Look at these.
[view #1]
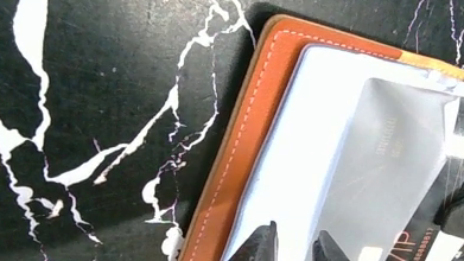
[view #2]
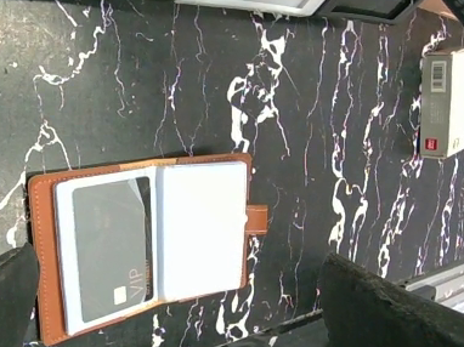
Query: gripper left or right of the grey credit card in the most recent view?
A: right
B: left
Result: A
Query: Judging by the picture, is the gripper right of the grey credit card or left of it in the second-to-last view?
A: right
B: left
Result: B
